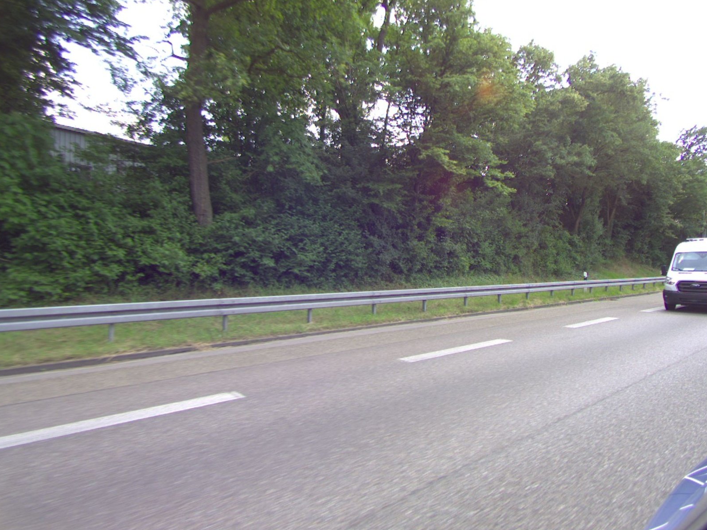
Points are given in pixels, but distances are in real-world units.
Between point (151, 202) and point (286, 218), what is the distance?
3770 millimetres

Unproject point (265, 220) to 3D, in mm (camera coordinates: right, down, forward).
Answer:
(-2661, -1292, 13199)

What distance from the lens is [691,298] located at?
1460 cm

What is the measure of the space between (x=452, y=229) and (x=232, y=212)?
9945mm

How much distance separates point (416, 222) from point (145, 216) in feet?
30.5

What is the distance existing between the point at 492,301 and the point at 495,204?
8.13m

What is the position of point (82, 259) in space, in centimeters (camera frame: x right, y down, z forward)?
(-610, -11, 979)

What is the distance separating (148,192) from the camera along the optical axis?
37.6ft

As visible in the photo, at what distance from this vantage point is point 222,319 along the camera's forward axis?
9577 mm

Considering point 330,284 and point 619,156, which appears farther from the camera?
point 619,156

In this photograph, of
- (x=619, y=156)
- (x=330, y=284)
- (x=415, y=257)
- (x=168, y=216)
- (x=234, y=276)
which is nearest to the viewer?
(x=168, y=216)

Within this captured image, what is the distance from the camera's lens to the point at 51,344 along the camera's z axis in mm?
6772

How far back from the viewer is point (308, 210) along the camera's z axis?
1397 cm

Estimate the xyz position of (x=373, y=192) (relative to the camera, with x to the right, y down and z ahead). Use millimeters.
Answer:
(727, -2574, 16110)

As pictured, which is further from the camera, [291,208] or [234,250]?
[291,208]

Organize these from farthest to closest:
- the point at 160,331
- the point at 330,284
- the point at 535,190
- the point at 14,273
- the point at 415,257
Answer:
the point at 535,190 > the point at 415,257 > the point at 330,284 > the point at 14,273 > the point at 160,331

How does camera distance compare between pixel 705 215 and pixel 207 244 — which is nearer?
pixel 207 244

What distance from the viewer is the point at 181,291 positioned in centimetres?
1096

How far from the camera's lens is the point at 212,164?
12.5 m

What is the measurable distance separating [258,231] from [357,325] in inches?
155

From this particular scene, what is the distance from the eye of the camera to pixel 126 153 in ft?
47.1

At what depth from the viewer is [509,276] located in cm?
2171

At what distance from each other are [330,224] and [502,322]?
19.6ft
